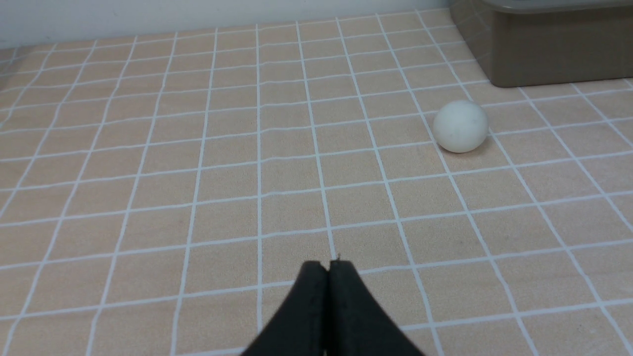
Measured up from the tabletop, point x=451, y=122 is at 0.03 m.
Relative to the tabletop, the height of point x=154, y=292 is 0.00 m.
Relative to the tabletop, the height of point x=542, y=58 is 0.04 m.
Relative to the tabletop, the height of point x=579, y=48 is 0.05 m.
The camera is 0.23 m above the tabletop.
